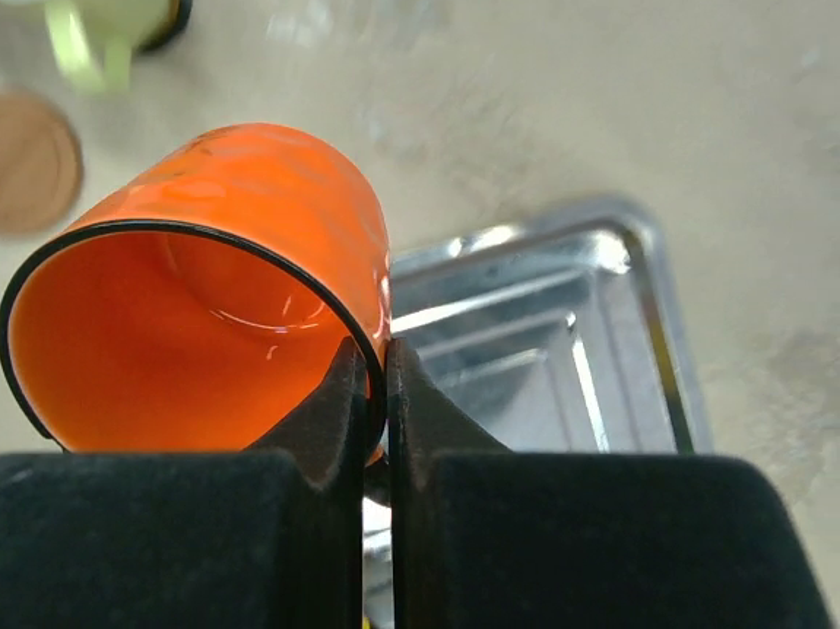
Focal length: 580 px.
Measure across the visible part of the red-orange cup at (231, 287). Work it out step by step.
Real size: about 8.8 cm
Endpoints: (6, 293), (387, 283)
Apparent size = sqrt((387 - 6)^2 + (293 - 283)^2) = 381 px
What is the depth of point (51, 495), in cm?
3.3
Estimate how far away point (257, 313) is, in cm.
19.8
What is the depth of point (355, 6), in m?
0.355
